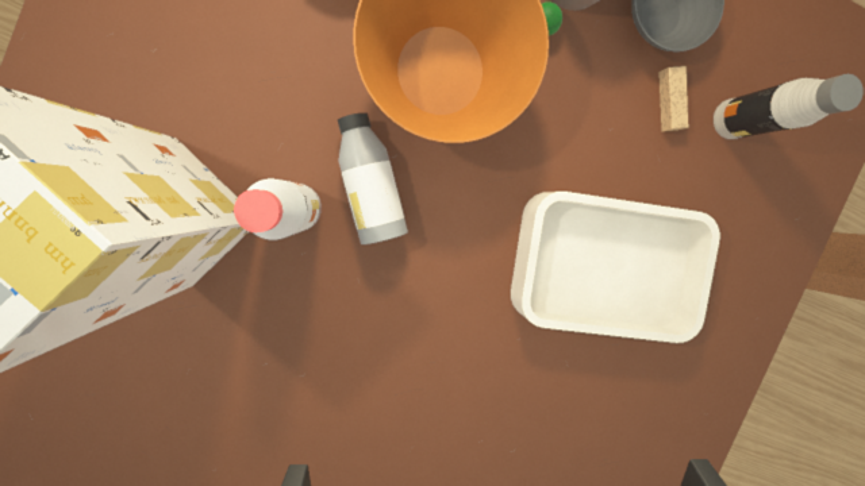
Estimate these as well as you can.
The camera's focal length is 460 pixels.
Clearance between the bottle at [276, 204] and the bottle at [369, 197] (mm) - 30 millimetres
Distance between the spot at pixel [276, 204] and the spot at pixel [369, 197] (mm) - 119 millimetres
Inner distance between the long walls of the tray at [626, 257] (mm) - 121 millimetres
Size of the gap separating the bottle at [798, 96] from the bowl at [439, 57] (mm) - 223 millimetres
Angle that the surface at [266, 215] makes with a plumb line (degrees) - 90°
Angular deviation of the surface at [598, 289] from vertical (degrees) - 90°
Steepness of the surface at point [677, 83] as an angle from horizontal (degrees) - 1°
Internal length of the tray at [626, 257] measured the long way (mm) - 181 millimetres
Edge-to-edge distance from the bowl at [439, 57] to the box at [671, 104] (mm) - 169 millimetres
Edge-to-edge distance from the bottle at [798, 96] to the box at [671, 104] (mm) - 42 millimetres
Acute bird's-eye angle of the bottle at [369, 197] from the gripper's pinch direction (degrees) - 76°
